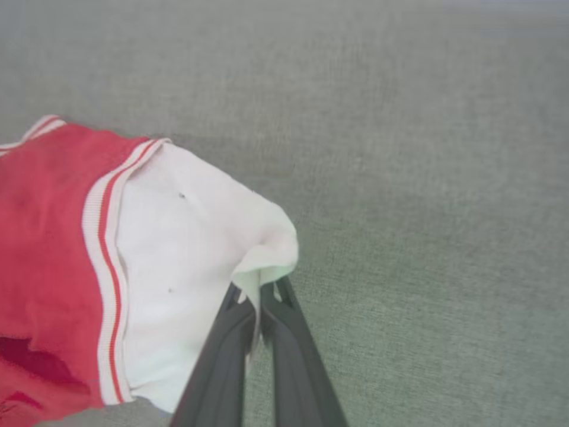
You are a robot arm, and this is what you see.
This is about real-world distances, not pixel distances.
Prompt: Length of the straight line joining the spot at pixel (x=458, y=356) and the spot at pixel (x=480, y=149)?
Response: 11.5 centimeters

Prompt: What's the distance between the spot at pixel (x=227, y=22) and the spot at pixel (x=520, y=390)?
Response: 28.3 centimeters

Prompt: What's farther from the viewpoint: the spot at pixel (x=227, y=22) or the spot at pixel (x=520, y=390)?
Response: the spot at pixel (x=227, y=22)

